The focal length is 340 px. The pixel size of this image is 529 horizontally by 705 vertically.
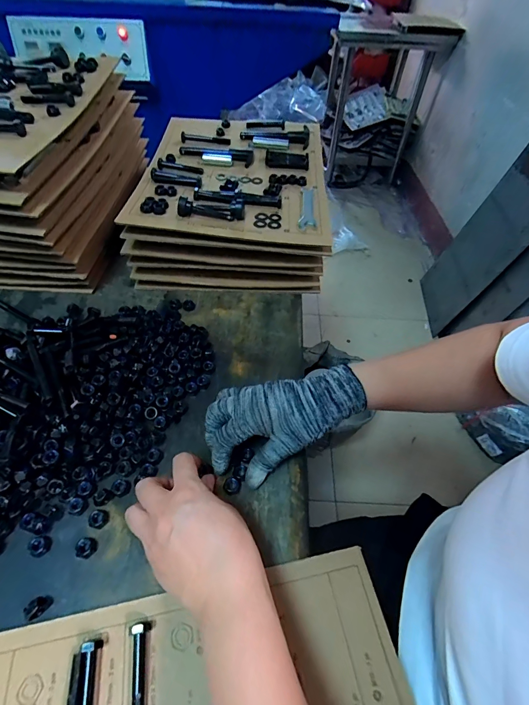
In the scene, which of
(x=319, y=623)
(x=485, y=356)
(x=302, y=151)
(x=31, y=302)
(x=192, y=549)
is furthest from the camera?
(x=302, y=151)

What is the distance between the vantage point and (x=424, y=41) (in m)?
1.710

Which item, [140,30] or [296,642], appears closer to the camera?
[296,642]

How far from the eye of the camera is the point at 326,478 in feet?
3.550

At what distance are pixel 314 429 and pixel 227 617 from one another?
0.164 meters

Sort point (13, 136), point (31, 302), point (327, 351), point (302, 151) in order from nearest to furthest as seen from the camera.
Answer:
point (13, 136), point (31, 302), point (302, 151), point (327, 351)

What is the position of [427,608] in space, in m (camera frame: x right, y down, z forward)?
(0.156, 0.246, 0.324)

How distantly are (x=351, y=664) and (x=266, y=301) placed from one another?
43.1cm

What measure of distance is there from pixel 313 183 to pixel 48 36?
3.993 ft

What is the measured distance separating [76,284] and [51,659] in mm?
446

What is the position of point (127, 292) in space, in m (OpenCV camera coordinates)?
(-0.219, -0.095, 0.540)

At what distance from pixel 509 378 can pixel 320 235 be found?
0.310m

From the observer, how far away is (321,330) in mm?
1499

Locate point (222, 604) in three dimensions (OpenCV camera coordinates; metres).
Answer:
(-0.029, 0.174, 0.233)

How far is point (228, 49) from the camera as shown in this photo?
1217mm

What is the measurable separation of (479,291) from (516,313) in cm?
18.3

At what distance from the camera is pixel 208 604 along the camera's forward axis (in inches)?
9.30

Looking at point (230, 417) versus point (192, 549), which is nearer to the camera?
point (192, 549)

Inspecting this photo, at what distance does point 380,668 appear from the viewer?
26.8cm

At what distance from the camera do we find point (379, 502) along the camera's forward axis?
1048 millimetres

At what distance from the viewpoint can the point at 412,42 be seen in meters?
1.685

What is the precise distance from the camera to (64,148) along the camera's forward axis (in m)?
0.474

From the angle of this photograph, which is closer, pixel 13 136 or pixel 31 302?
pixel 13 136
